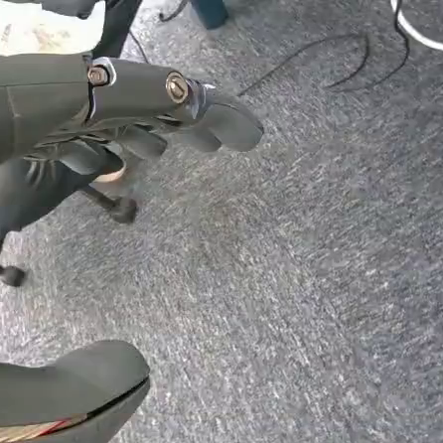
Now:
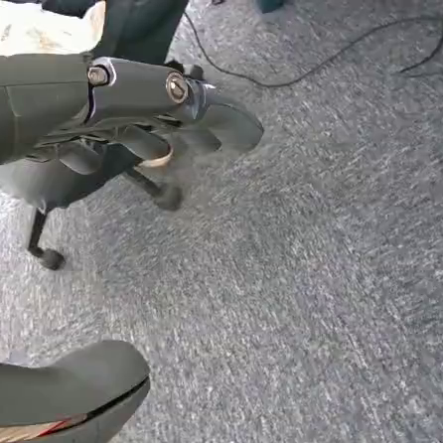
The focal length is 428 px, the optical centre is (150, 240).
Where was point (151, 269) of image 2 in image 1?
[110, 282]
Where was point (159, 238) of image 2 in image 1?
[116, 251]
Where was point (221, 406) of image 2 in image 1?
[179, 411]
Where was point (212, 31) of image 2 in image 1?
[160, 47]
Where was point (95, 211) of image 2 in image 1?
[55, 226]
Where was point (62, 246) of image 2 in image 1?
[23, 263]
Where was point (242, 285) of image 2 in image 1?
[195, 293]
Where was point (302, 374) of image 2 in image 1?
[252, 375]
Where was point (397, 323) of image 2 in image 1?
[335, 321]
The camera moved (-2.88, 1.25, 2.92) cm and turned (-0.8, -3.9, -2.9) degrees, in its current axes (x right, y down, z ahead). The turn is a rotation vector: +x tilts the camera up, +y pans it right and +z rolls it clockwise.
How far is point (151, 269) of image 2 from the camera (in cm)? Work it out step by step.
Same point in image 1: (110, 282)
Lens distortion: small
Without the rotation = (110, 282) rotated by (0.8, 3.9, 2.9) degrees = (137, 274)
Shift in x = 137 − 151 = -14 px
Pixels from centre = 137 − 150 = -13 px
Depth = (focal length × move right − pixels from centre × move ahead) ÷ shift = (428 × (-2.88) − (-13) × 2.92) ÷ (-14) = (-1232.64 − (-37.96)) ÷ (-14) = -1194.68 ÷ (-14) = 85.3 cm
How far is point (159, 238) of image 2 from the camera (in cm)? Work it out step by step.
Same point in image 1: (116, 251)
Lens distortion: small
Without the rotation = (116, 251) rotated by (0.8, 3.9, 2.9) degrees = (145, 244)
Shift in x = 145 − 159 = -14 px
Pixels from centre = 145 − 150 = -5 px
Depth = (focal length × move right − pixels from centre × move ahead) ÷ shift = (428 × (-2.88) − (-5) × 2.92) ÷ (-14) = (-1232.64 − (-14.6)) ÷ (-14) = -1218.04 ÷ (-14) = 87.0 cm
